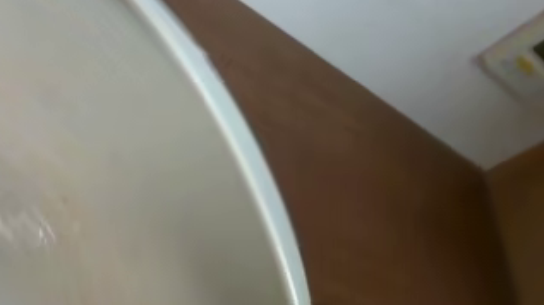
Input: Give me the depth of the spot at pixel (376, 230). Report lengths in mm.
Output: ~618 millimeters
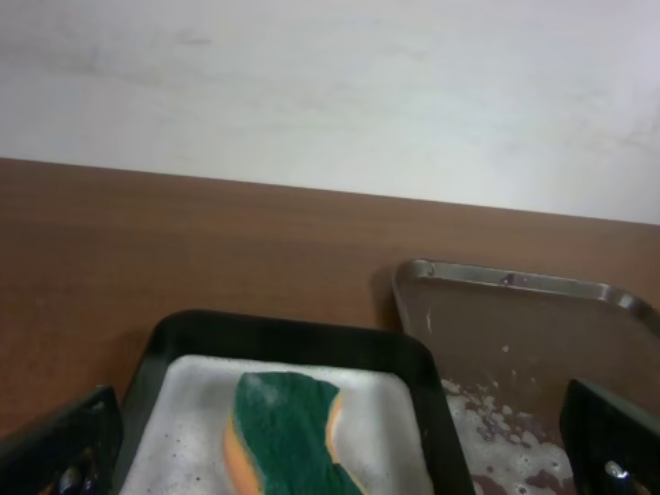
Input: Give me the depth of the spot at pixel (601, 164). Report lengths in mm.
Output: ~693 millimeters
